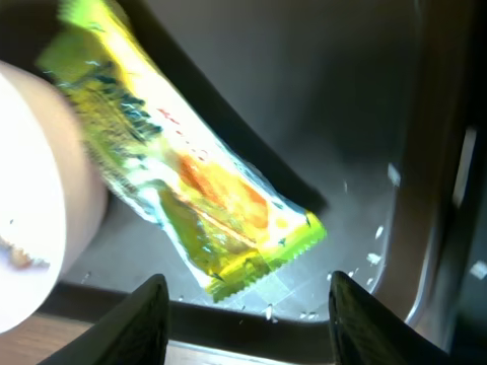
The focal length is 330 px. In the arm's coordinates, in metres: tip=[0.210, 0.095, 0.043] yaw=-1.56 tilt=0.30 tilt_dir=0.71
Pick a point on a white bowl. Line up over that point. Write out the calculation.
White bowl: at (3, 156)
Spot straight below the gripper: (264, 243)
Offset right in the image ≈ -0.128 m
Offset up in the image ≈ 0.033 m
Image right, in the arm's axes = (cos(yaw), sin(yaw)) = (cos(-1.56), sin(-1.56)) = (0.011, -1.000)
Image up, in the arm's axes = (-sin(yaw), cos(yaw)) = (1.000, 0.011)
Move = offset right × image right + offset up × image up = -0.128 × (0.011, -1.000) + 0.033 × (1.000, 0.011) = (0.032, 0.128) m
New position = tip + move = (0.210, 0.095) + (0.032, 0.128) = (0.242, 0.223) m
Distance to move = √(0.032² + 0.128²) = 0.132 m
Lined up before moving (within 0.02 m)? 0.132 ≥ 0.02, so no
